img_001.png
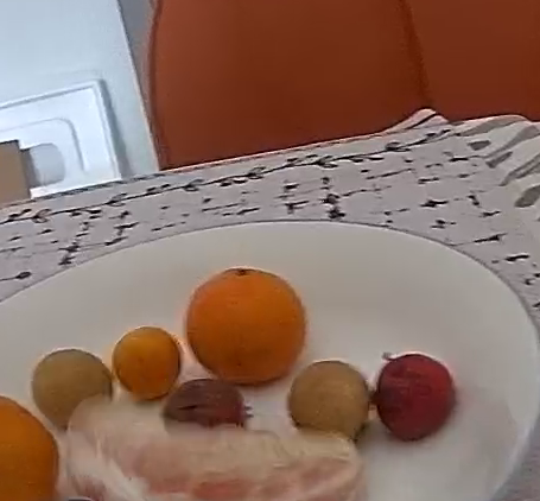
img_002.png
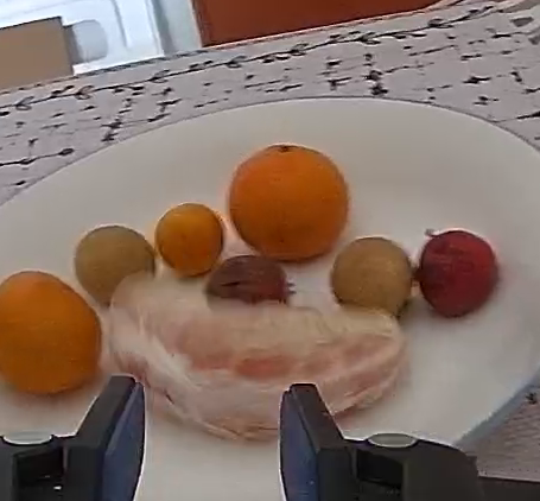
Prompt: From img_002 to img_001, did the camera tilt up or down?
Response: Up.

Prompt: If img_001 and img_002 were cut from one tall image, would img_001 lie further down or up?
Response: Up.

